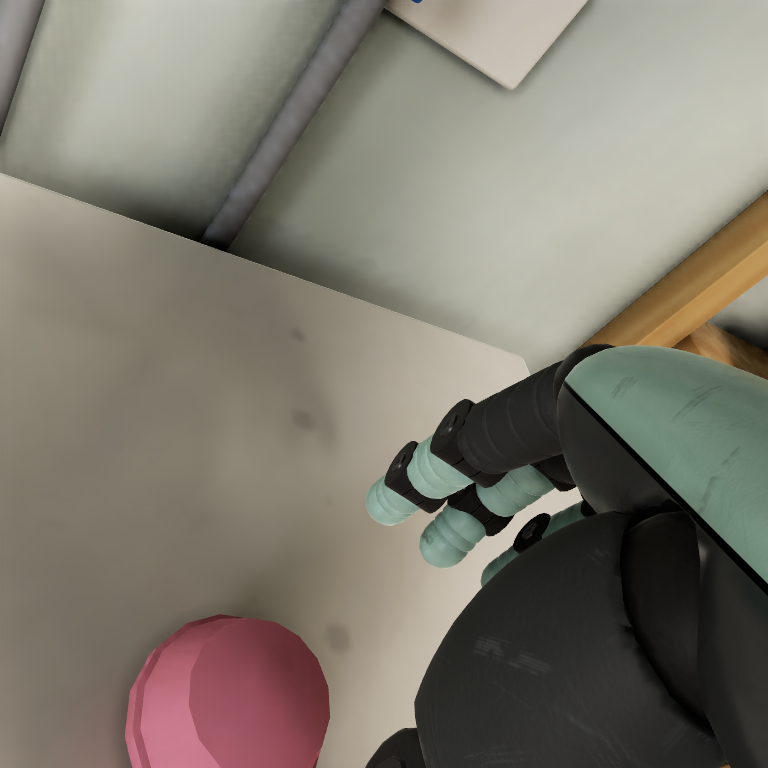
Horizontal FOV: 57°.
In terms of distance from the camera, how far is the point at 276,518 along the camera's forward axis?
0.324 m

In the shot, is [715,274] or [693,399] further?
[715,274]

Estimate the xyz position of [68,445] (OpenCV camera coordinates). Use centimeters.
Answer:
(-12.7, 2.5, 28.4)

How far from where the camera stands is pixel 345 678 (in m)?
0.295

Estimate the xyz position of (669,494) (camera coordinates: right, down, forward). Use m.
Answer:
(0.032, 0.012, 0.078)

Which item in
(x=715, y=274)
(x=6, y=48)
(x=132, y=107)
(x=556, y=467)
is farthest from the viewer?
(x=715, y=274)

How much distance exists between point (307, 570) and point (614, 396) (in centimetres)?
24.2

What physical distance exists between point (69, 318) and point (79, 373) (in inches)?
1.24

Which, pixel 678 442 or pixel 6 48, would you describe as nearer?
pixel 678 442

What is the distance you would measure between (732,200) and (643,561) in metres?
0.583

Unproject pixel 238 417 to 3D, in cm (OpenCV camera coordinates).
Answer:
(-7.2, 1.7, 34.7)

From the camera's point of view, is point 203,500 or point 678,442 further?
point 203,500

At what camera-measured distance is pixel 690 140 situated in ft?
1.677

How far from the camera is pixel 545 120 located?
18.56 inches

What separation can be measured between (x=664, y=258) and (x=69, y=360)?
0.496 metres

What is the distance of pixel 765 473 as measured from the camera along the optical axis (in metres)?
0.068

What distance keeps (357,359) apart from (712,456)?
1.193 feet

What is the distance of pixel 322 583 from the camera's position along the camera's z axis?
12.49 inches

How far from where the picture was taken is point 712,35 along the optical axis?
44.7 centimetres

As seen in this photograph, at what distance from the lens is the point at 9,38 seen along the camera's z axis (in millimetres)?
327

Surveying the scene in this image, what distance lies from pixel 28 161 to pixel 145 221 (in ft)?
0.252

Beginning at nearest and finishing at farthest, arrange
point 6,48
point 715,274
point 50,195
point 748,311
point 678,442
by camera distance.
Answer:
1. point 678,442
2. point 6,48
3. point 50,195
4. point 715,274
5. point 748,311

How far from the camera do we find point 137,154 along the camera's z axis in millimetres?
429
